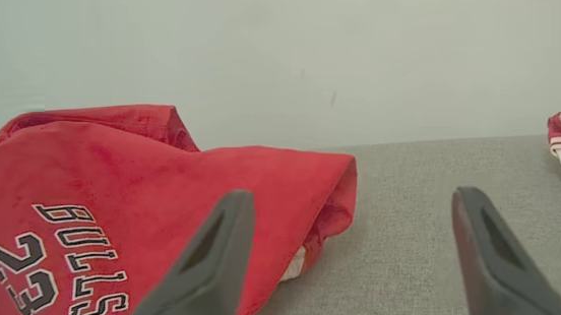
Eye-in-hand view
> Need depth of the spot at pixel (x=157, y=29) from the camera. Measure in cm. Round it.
64
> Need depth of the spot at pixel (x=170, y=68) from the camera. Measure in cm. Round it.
66
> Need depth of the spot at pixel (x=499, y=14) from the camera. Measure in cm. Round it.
52
